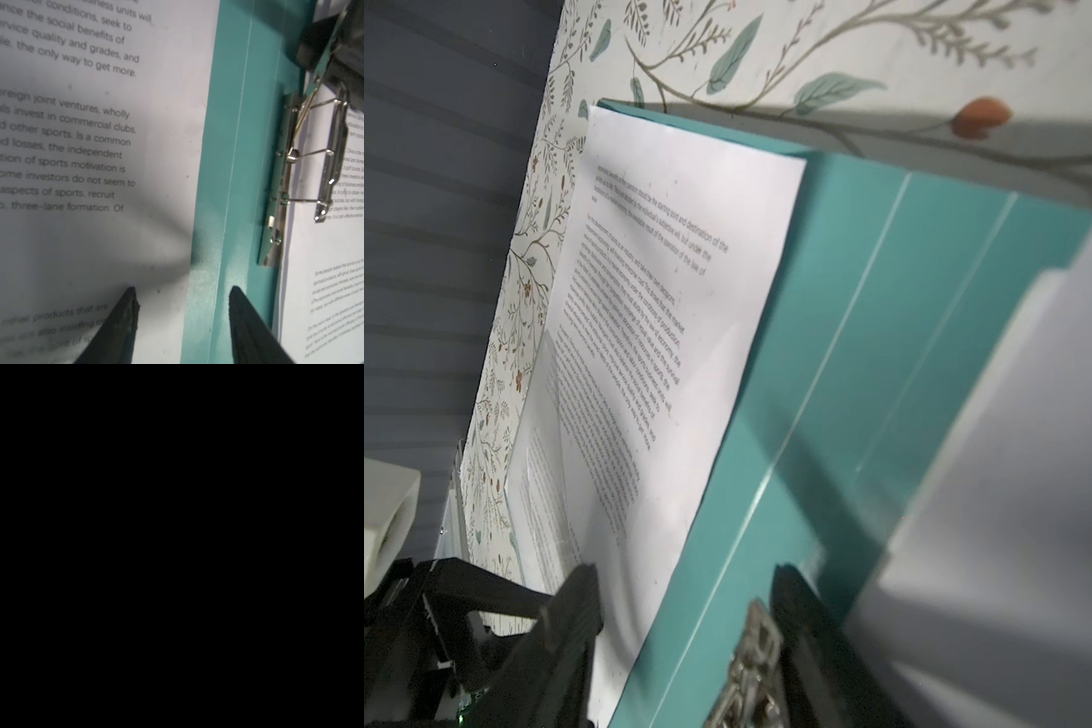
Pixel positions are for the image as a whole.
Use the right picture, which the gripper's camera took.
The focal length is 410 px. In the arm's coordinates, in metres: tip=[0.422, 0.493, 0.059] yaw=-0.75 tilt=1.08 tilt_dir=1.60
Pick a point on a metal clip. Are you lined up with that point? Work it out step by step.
Metal clip: pixel (753, 649)
Going straight down, the gripper lands at: (792, 559)
Offset right in the picture ≈ 0.010 m (measured in the arm's xy plane; from this camera angle, the point appears left of the landing spot)
Offset up in the picture ≈ -0.012 m
Picture right, in the arm's axes = (cos(yaw), sin(yaw)) = (cos(-0.75), sin(-0.75)) = (0.732, -0.682)
Picture up, in the arm's axes = (-sin(yaw), cos(yaw)) = (0.682, 0.732)
Move = offset right × picture right + offset up × picture up = 0.010 × (0.732, -0.682) + (-0.012) × (0.682, 0.732) = (-0.001, -0.016) m
Target = tip + move = (0.422, 0.493) + (-0.001, -0.016) = (0.421, 0.477) m
Distance to move = √((-0.001)² + (-0.016)²) = 0.016 m
Lined up (within 0.02 m)? 0.016 < 0.02, so yes
